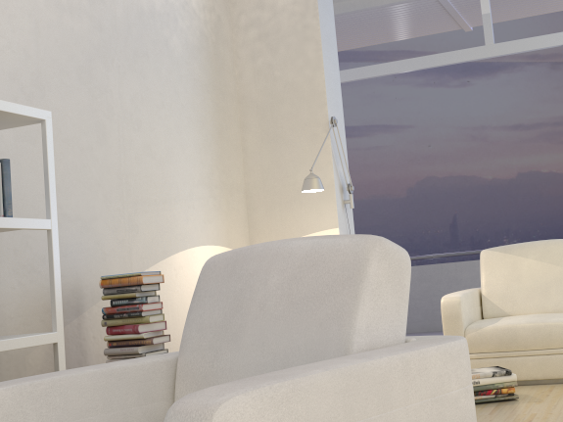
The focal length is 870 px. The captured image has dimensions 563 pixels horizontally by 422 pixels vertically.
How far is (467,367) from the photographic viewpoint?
2.06m

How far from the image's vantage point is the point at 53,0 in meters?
4.62

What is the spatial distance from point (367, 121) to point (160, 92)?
8.09 m

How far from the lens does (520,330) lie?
512 centimetres

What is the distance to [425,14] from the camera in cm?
935

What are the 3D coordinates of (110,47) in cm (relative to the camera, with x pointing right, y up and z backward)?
(-99, 95, -506)

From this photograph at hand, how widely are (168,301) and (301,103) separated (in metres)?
1.86

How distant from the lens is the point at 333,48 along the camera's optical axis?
6553mm

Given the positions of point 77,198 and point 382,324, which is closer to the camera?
point 382,324

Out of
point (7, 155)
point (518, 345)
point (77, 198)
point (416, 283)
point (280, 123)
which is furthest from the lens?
point (416, 283)

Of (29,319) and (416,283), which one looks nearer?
(29,319)

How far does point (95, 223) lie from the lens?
4.76 metres

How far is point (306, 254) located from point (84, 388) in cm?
64

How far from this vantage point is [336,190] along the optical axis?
246 inches

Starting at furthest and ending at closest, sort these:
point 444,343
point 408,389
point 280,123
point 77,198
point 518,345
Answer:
point 280,123
point 518,345
point 77,198
point 444,343
point 408,389

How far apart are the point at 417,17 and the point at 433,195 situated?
4562 millimetres

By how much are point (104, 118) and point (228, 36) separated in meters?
1.89

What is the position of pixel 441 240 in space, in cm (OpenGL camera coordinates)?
(250, -46, -1347)

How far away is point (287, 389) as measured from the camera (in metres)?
1.59

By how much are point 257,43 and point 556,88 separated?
30.4 feet

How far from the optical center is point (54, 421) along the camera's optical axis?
83.7 inches

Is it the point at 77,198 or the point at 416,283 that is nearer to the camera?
the point at 77,198

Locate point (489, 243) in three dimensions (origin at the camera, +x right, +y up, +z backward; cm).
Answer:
(331, -52, -1370)
